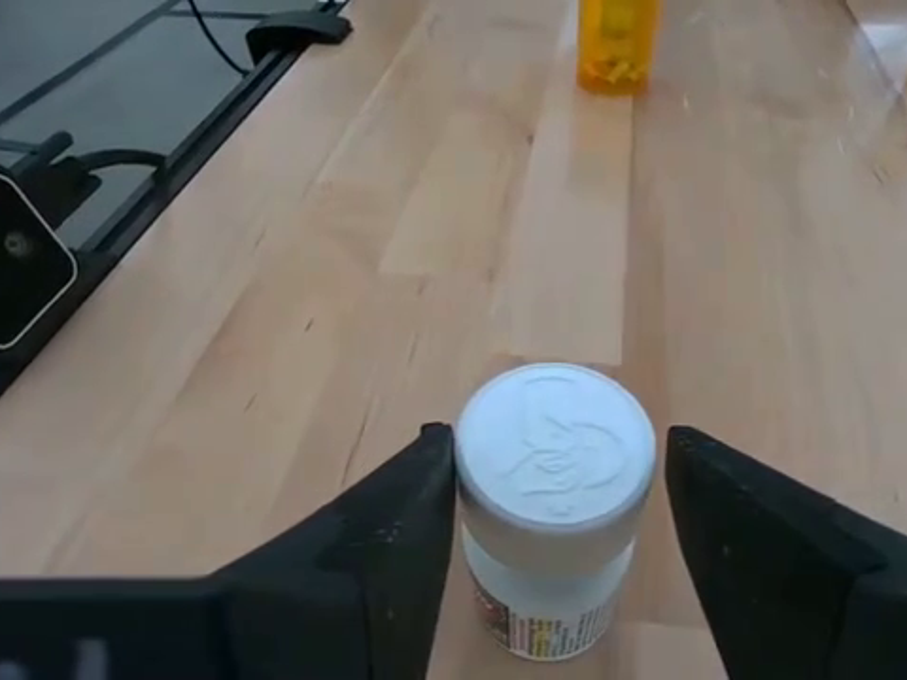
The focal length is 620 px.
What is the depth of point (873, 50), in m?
0.355
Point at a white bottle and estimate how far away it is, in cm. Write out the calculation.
Location: (554, 495)
Endpoints: (462, 511), (641, 511)
Span in the image = 641 - 462 = 179 px
Real span: about 2.7 cm
Distance = focal length * real span / span in the image = 620 * 2.7 / 179 = 9.4 cm
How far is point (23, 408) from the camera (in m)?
0.190
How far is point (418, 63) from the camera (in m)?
0.351
